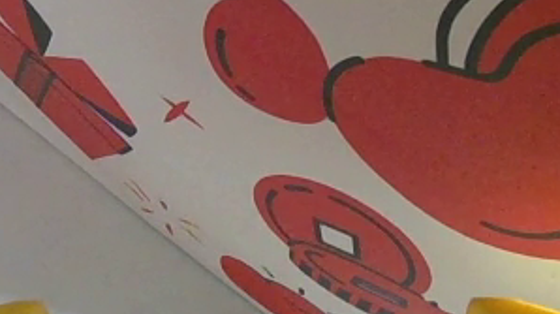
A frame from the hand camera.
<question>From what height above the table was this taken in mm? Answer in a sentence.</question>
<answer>The camera is at 194 mm.</answer>
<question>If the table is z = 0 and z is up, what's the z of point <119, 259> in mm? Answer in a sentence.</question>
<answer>Its height is 0 mm.</answer>
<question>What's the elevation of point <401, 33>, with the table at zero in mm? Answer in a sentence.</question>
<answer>It's 128 mm up.</answer>
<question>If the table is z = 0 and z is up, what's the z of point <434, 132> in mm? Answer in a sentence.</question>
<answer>Its height is 115 mm.</answer>
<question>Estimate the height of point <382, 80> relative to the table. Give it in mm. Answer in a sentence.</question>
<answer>Its height is 117 mm.</answer>
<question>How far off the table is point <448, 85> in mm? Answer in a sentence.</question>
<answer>Its height is 124 mm.</answer>
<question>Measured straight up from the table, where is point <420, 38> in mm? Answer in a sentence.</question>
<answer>It's 129 mm up.</answer>
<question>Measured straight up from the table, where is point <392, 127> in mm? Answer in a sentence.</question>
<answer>Its height is 110 mm.</answer>
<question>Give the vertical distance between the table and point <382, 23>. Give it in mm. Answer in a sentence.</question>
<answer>Its height is 127 mm.</answer>
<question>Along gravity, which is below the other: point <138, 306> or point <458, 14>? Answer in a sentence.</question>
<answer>It's point <138, 306>.</answer>
